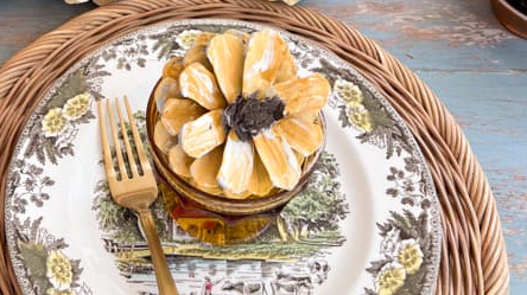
[request] Tell me the distance between the camera and the spot at (52, 289). A rough figure will do. Write numbers in words.
[reply] twenty-five inches
[request] Tell me the distance between the camera and the salad plate at (233, 293). A rough figure will do. Write numbers in words.
[reply] twenty-five inches
[request] Tell me the distance between the camera and the spot at (287, 127). A rough figure will do. Write numbers in words.
[reply] twenty-four inches
[request] Tell me the distance between the camera and the spot at (220, 155). A rough figure will do. Write numbers in words.
[reply] twenty-four inches
[request] Tell me the distance between the camera and the spot at (487, 268). A rough figure will do. Write numbers in words.
[reply] twenty-six inches
[request] Using depth, how far is the spot at (52, 289) from the salad plate at (233, 293)? A rough figure will do. Write numbers in words.
[reply] four inches
[request] distance the spot at (220, 155) and the spot at (487, 268)
A rough figure will do. Write numbers in words.
[reply] eight inches
